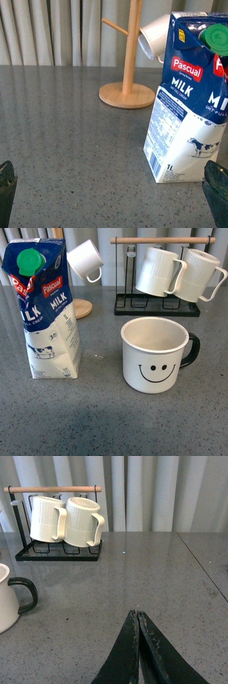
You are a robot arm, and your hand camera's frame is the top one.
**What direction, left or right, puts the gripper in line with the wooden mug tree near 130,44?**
To reach the wooden mug tree near 130,44, the hand has to go right.

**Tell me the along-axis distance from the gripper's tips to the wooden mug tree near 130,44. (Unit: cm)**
In the gripper's forward direction, the gap from the tips to the wooden mug tree near 130,44 measures 39.6 cm.

